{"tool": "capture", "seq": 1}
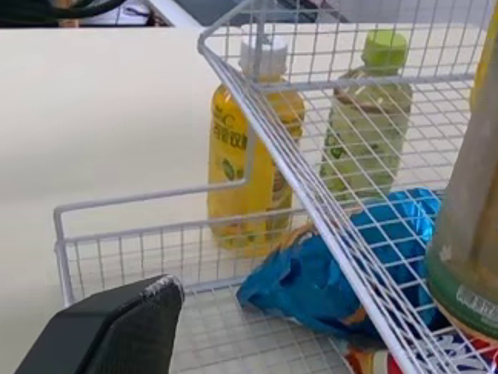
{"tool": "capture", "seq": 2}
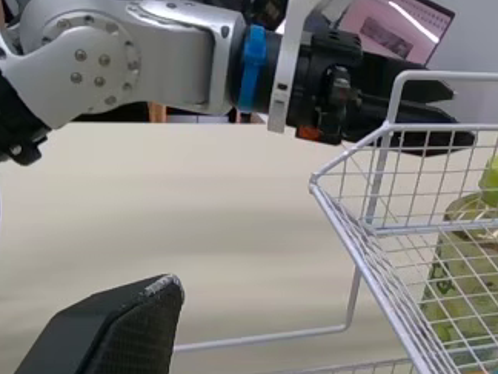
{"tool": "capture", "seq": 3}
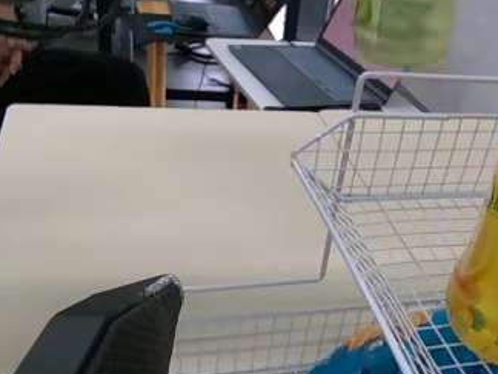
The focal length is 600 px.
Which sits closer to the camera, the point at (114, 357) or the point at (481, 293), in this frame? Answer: The point at (114, 357)
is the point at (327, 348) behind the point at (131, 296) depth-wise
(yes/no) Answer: Yes
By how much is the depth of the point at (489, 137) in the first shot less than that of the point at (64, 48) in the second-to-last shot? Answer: 0.154 m
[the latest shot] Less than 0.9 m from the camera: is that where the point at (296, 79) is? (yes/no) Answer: No
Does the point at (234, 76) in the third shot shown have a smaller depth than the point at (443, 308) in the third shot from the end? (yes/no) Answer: No
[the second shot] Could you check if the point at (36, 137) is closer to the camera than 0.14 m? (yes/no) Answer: No
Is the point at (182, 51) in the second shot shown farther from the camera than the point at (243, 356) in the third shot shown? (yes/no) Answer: No
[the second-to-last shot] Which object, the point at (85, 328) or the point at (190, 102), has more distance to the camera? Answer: The point at (190, 102)
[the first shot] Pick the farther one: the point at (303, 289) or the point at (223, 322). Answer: The point at (223, 322)
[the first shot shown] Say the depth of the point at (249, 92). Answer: Approximately 0.330 m
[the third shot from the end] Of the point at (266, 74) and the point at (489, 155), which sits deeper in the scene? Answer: The point at (266, 74)
